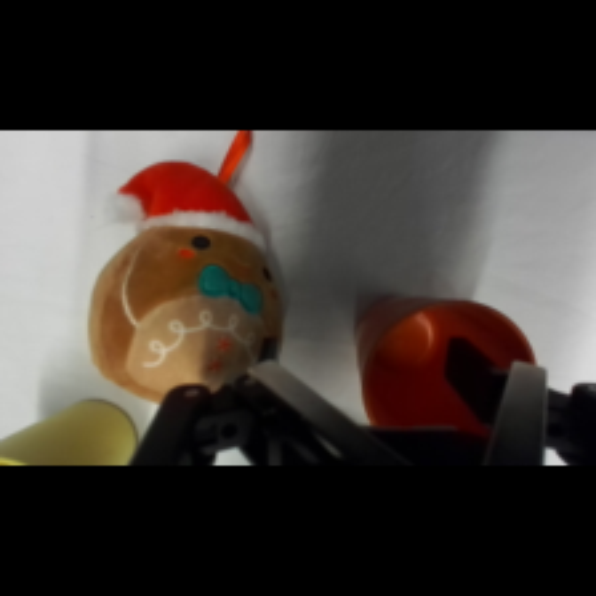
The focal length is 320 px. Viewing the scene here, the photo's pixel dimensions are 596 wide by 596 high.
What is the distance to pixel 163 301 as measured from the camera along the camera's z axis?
0.14m

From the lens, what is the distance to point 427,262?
0.21m

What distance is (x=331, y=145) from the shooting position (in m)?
0.20

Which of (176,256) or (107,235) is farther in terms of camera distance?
(107,235)

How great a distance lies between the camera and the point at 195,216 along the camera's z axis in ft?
0.51

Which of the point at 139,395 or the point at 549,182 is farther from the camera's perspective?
the point at 549,182

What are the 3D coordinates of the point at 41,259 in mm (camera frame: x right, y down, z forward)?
(-169, -28, 211)

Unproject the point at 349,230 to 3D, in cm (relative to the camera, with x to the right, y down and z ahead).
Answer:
(3.3, -4.7, 21.0)

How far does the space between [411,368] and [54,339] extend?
0.24 meters

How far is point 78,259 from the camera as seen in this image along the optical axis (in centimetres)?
21.1

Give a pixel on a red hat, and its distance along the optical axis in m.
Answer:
(184, 192), 0.159 m

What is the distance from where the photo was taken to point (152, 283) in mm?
140

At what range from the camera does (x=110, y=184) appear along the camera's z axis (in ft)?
0.67

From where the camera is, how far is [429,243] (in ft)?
0.69

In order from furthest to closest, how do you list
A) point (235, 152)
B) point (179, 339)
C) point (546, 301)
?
point (546, 301) → point (235, 152) → point (179, 339)

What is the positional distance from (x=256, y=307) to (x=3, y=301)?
0.610ft

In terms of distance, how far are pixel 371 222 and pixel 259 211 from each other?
0.07 metres

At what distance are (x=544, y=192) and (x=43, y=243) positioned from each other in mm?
326

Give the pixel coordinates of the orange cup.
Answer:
[440, 363]
